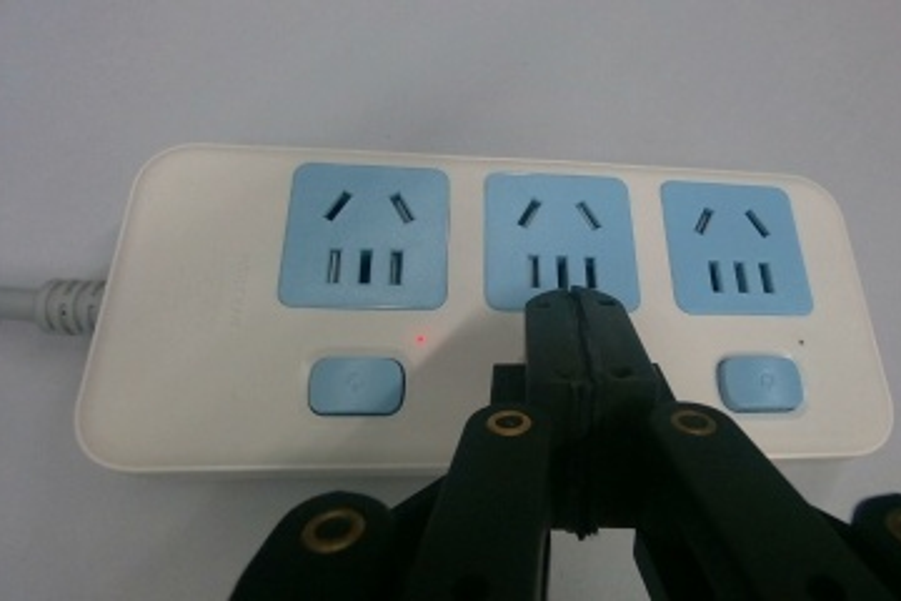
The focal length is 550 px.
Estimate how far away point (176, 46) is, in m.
0.163
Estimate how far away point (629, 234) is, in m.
0.126
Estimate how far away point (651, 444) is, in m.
0.072
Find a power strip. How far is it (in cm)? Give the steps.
Location: (331, 271)
Opposite edges: (103, 309), (864, 309)
Size in pixels = 864 - 103 = 761 px
True size ≈ 16.5 cm
Distance from the camera = focal length × true size / size in pixels = 550 × 16.5 / 761 = 11.9 cm
